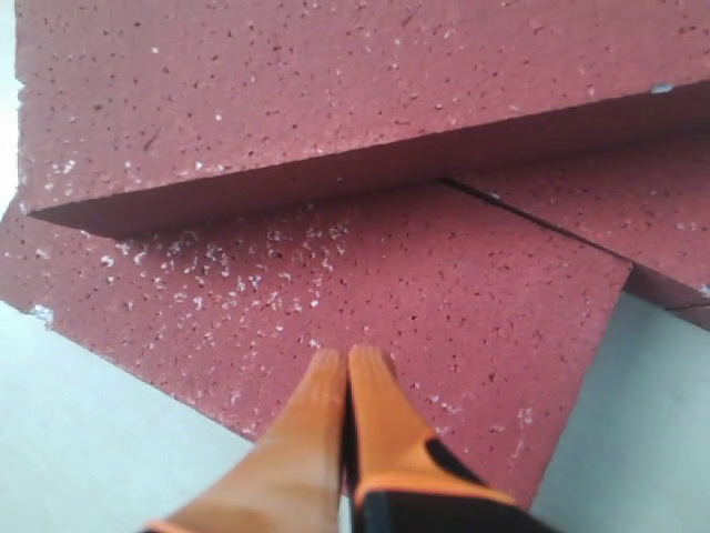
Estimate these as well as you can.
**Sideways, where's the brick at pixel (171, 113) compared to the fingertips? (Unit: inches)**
left: 2.2 in

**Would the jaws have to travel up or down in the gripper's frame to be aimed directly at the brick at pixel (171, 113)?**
up

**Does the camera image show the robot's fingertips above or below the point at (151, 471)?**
above

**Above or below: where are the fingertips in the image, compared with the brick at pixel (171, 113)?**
below

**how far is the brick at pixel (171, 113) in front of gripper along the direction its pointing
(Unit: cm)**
7.5 cm

